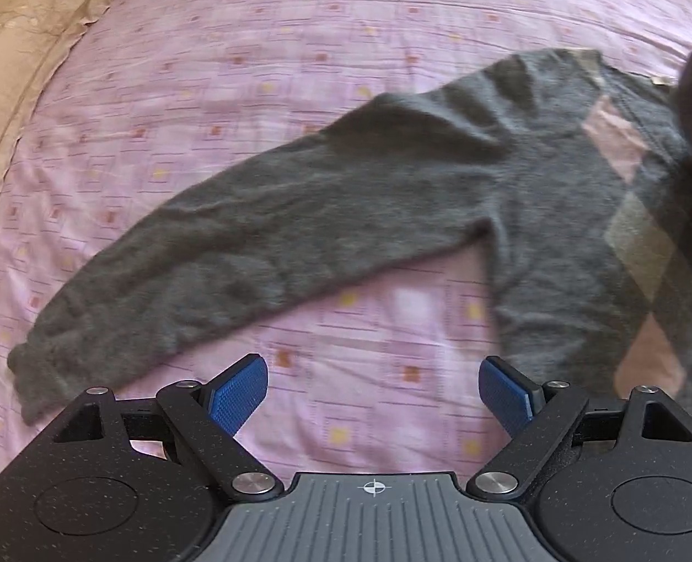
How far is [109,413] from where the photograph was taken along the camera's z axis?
0.08 meters

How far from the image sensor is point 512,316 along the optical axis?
0.26 meters

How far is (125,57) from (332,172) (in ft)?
1.10

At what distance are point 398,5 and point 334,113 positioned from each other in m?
0.17

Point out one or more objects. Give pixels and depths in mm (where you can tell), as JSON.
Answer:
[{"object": "small grey sweater", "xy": [488, 187], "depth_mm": 287}, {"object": "cream pillow", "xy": [3, 64]}, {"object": "pink bedsheet", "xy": [267, 37], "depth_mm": 368}]

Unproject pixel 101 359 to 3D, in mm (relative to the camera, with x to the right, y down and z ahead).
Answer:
(-196, 63, 283)

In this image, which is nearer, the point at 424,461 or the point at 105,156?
the point at 424,461

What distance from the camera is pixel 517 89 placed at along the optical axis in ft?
1.01

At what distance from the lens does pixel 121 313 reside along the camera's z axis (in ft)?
0.96

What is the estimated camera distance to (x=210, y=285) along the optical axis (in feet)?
0.95

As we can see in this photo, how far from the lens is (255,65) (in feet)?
1.17

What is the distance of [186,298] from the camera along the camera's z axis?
0.947ft

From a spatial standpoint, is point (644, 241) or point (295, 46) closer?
point (644, 241)

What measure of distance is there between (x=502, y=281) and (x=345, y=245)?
11.2cm

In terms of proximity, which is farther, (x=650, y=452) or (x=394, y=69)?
(x=394, y=69)

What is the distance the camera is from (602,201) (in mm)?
275

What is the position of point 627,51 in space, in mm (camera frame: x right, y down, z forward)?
(314, -259, 327)

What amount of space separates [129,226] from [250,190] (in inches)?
4.56
